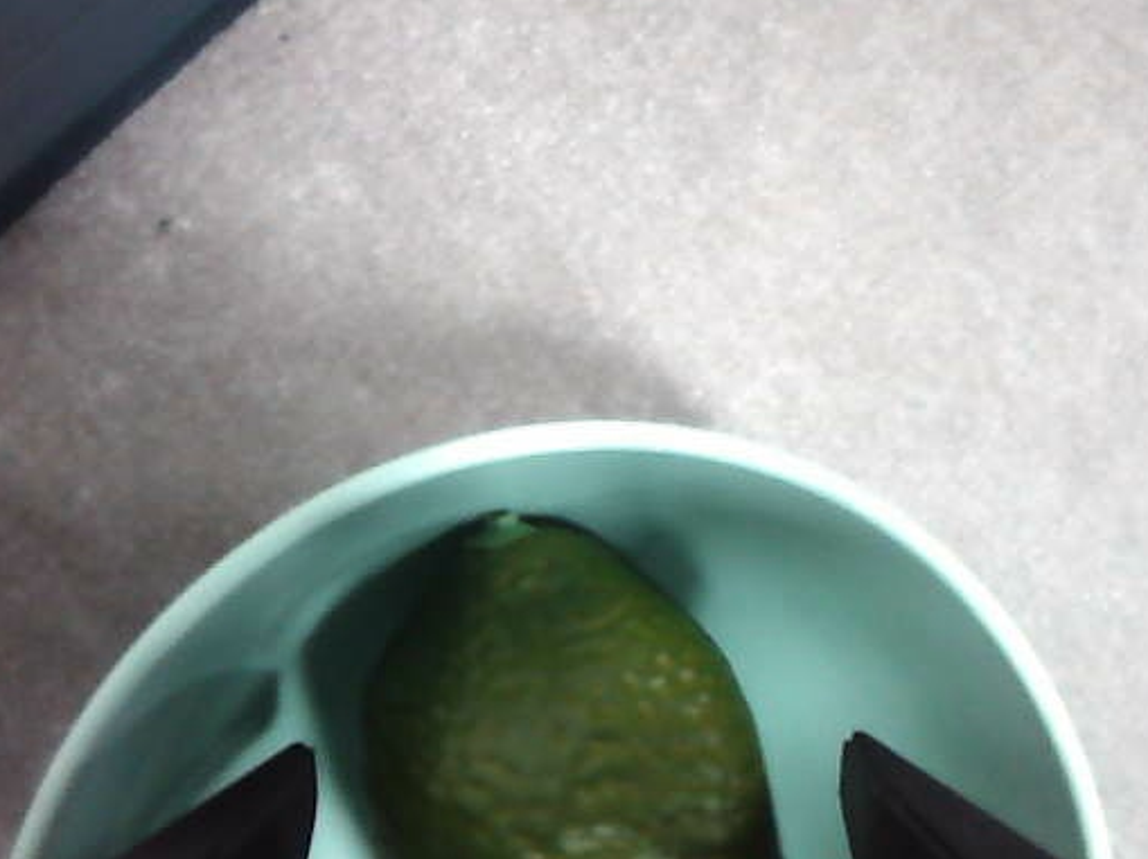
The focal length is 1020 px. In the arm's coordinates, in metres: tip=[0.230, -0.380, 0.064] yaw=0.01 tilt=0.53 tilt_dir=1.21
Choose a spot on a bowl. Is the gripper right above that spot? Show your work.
Bowl: at (849, 621)
Where the gripper would land: (591, 768)
Error right in the image ≈ 0.037 m
Error up in the image ≈ 0.018 m
Image right, in the arm's axes = (cos(yaw), sin(yaw)) = (cos(0.01), sin(0.01)) = (1.000, 0.010)
Image up, in the arm's axes = (-sin(yaw), cos(yaw)) = (-0.010, 1.000)
Move = error right × image right + error up × image up = 0.037 × (1.000, 0.010) + 0.018 × (-0.010, 1.000) = (0.037, 0.018) m
Goal = tip + move = (0.230, -0.380) + (0.037, 0.018) = (0.267, -0.362) m
Length of the move = √(0.037² + 0.018²) = 0.041 m
Lined up (within 0.02 m)? 0.041 ≥ 0.02, so no
